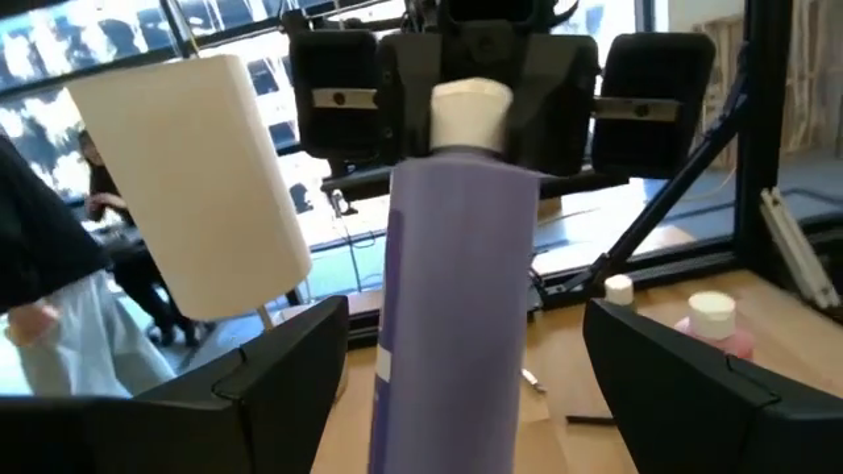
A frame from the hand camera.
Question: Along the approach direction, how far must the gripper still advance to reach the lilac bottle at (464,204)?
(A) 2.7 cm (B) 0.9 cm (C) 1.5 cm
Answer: A

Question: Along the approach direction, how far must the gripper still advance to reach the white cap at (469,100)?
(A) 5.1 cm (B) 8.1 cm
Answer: A

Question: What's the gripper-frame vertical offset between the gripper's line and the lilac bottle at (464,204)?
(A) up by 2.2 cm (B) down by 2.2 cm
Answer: A

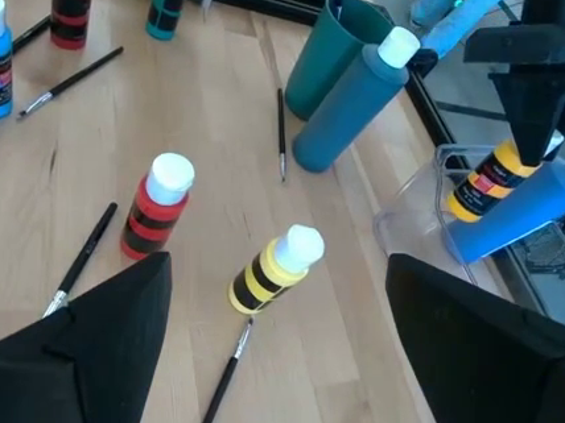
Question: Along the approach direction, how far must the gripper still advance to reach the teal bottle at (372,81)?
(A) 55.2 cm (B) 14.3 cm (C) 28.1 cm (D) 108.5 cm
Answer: C

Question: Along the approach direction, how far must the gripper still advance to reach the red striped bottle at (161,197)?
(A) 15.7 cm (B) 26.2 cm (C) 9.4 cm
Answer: A

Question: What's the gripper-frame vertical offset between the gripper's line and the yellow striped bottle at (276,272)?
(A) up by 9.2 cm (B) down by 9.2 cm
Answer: B

